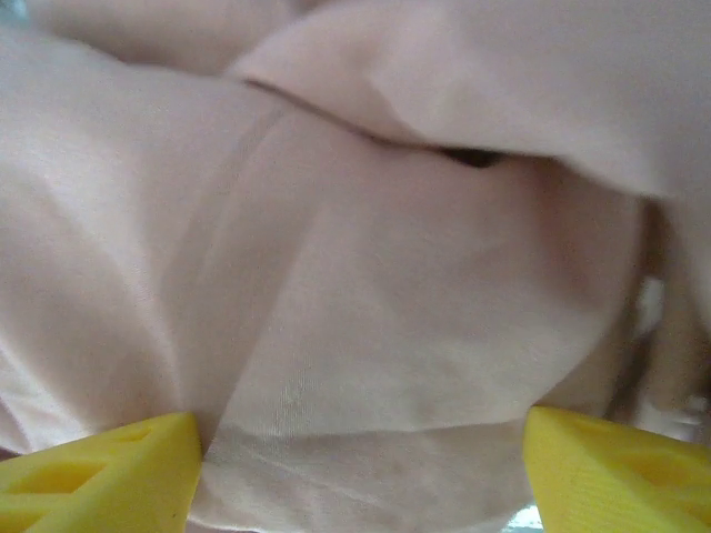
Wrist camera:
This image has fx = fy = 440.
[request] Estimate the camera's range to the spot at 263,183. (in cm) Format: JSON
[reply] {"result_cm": 8.7}
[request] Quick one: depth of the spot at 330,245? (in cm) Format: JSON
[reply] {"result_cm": 8.6}
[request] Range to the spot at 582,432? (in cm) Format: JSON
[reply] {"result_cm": 7.7}
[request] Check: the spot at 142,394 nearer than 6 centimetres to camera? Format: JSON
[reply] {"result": false}
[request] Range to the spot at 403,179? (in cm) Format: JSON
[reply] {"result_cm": 8.7}
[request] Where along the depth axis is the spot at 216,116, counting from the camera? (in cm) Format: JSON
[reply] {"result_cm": 8.9}
